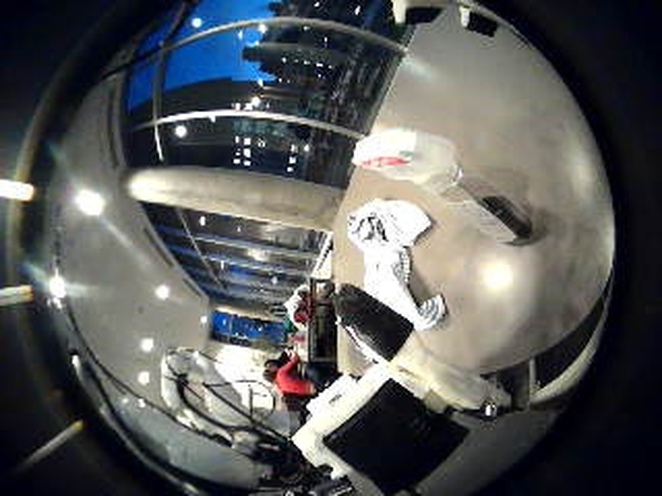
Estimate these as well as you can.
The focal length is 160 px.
<question>Compare the depth of the spot at pixel (470, 261) and the cloth at (392, 255); which is closer to the camera?</question>
<answer>spot at pixel (470, 261)</answer>
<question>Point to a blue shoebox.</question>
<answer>Not in view.</answer>
<question>depth of the spot at pixel (294, 197)
(Unit: feet) No need to be exact.</question>
<answer>6</answer>
<question>Need the closer of the spot at pixel (392, 187) and the spot at pixel (309, 356) to the camera.</question>
<answer>spot at pixel (392, 187)</answer>
